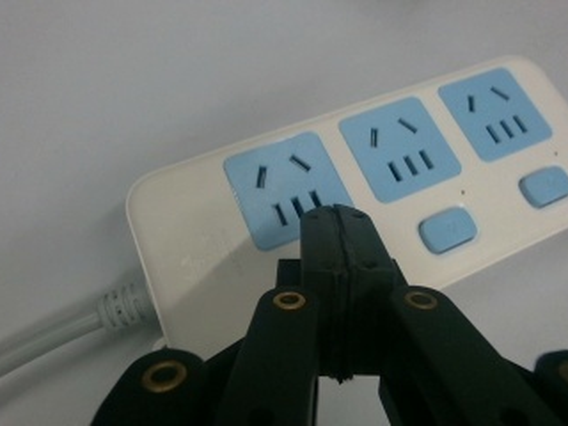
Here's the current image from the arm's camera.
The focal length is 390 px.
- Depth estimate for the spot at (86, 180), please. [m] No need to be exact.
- The spot at (86, 180) has a depth from the camera of 0.16 m.
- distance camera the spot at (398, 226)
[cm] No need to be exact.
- The spot at (398, 226) is at a depth of 12 cm.
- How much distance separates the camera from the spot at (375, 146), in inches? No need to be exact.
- Seen from the camera, the spot at (375, 146) lies at a depth of 5 in.
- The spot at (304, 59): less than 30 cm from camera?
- yes
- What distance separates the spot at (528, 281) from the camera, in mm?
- From the viewpoint of this photo, the spot at (528, 281) is 152 mm away.
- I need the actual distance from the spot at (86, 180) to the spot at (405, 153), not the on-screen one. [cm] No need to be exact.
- The straight-line distance between the spot at (86, 180) and the spot at (405, 153) is 12 cm.
